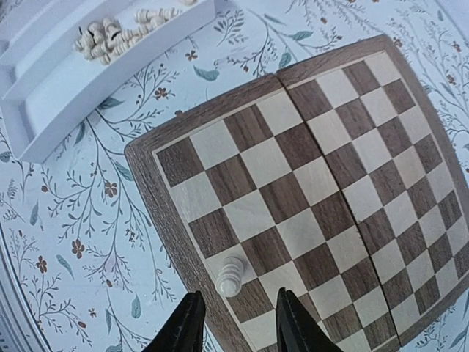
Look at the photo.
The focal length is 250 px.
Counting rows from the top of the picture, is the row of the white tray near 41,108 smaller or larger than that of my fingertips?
smaller
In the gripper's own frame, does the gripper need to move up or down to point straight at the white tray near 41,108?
up
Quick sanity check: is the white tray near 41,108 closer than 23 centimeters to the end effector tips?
no
